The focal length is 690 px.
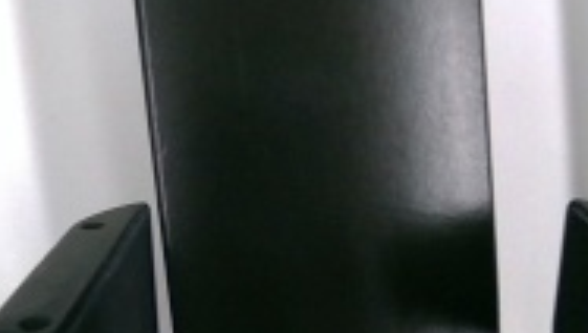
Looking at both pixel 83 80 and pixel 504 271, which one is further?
pixel 504 271

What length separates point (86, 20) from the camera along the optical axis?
14.2cm

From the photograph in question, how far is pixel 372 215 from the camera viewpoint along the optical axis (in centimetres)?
9.6

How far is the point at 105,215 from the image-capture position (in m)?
0.094

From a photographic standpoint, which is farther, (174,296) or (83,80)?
(83,80)

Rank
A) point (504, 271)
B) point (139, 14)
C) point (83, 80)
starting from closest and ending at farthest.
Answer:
point (139, 14), point (83, 80), point (504, 271)

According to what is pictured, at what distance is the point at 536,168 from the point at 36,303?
0.416 feet

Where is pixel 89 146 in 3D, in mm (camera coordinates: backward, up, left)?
(-144, 4, 43)

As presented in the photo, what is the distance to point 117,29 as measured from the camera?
0.143 m

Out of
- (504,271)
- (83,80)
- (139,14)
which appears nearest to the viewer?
(139,14)

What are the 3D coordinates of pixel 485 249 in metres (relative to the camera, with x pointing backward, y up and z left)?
(-0.099, -0.012, -0.028)

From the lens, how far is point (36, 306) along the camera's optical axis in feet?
0.228

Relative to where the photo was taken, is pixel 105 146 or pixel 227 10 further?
pixel 105 146

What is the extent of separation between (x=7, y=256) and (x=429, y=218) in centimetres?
9.2

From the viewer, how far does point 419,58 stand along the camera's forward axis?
9.6 centimetres

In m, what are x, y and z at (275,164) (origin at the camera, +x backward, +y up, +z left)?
(-0.094, 0.000, 0.003)

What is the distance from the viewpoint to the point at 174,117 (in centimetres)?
9.2

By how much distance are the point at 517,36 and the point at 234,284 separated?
0.101m

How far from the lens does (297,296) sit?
9.6 cm

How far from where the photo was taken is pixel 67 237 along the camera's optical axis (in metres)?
0.087

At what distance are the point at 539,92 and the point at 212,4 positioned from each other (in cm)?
9.8

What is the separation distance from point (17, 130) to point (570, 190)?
0.127 m
